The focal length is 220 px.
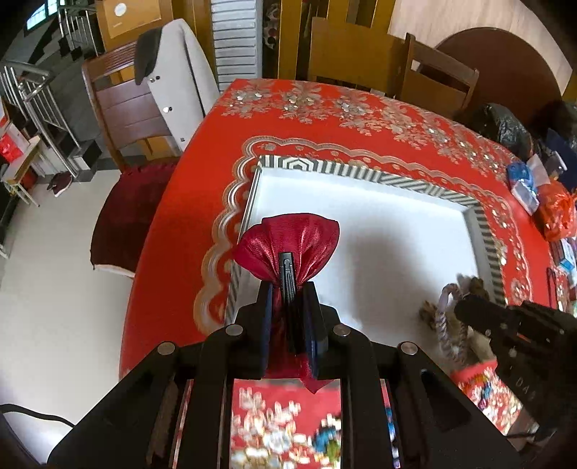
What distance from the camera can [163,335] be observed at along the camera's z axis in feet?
0.587

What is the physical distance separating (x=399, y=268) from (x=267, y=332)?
194mm

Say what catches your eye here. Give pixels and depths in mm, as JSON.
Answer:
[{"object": "red satin bow", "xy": [286, 243], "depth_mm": 123}]

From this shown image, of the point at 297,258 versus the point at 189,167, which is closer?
the point at 297,258

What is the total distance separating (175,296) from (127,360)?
0.095 metres

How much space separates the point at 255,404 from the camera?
157mm

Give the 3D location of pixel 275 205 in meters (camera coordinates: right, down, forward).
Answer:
(-0.012, -0.034, 0.247)

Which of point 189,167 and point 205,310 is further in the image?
point 189,167

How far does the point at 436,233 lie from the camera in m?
0.245

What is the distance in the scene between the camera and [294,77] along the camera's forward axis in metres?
0.786

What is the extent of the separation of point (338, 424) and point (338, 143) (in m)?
0.357

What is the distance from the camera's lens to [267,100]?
364 mm

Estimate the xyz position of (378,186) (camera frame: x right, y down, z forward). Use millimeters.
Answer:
(116, -62, 257)

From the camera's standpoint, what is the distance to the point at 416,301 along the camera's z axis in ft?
0.669

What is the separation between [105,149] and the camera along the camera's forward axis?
1361 mm

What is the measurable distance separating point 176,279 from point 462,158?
0.552 metres

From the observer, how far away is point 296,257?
0.121m

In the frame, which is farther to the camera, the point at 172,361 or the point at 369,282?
the point at 369,282
